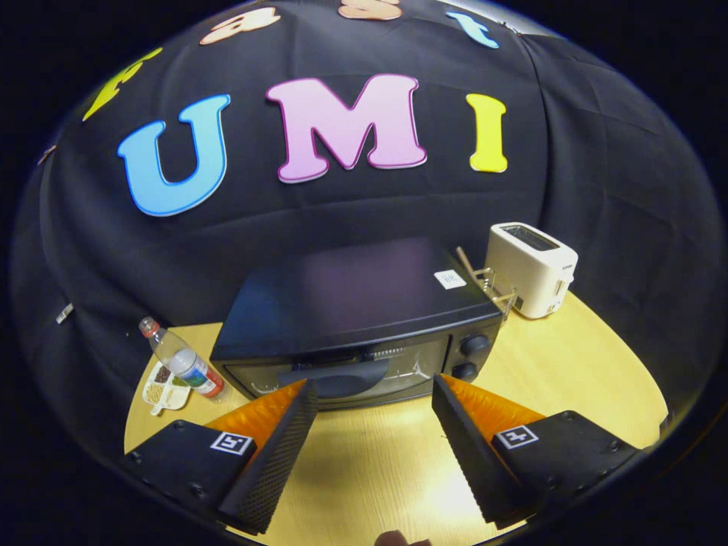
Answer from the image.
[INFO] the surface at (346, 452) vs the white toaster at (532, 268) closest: the surface at (346, 452)
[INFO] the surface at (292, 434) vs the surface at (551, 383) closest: the surface at (292, 434)
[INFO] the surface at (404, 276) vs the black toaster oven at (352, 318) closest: the black toaster oven at (352, 318)
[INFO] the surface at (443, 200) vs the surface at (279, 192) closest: the surface at (279, 192)
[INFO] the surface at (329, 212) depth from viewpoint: 61.5 cm
